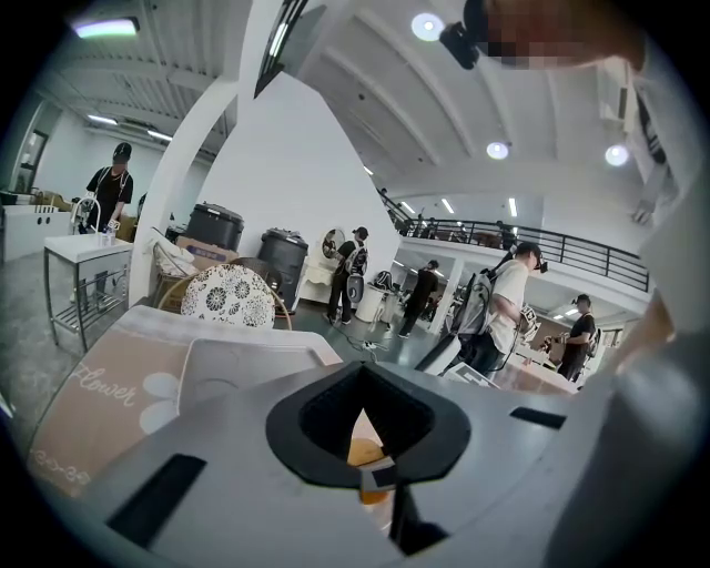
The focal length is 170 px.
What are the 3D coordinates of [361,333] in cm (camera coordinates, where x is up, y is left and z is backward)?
(-80.2, -6.0, -255.5)

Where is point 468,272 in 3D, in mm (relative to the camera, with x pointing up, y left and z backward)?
(306, -3464, -4659)

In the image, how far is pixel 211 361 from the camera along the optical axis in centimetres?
25.5

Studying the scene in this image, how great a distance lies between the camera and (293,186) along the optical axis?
2.17 m

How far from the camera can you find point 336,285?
270.8 centimetres

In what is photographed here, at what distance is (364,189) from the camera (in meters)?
2.92

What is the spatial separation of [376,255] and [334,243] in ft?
3.59

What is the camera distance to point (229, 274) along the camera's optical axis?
24.52 inches

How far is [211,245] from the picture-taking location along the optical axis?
4.005 ft

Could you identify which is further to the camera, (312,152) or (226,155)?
(312,152)

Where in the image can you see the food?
[366, 450]

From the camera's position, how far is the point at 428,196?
6.04 m

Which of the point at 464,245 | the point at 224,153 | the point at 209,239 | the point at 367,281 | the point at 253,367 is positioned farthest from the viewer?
the point at 464,245

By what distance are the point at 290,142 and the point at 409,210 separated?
245.57 inches

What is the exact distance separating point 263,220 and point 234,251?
0.67 metres

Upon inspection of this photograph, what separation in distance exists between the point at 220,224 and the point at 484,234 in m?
5.99

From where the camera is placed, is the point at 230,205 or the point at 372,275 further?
the point at 372,275

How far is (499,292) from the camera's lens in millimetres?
751
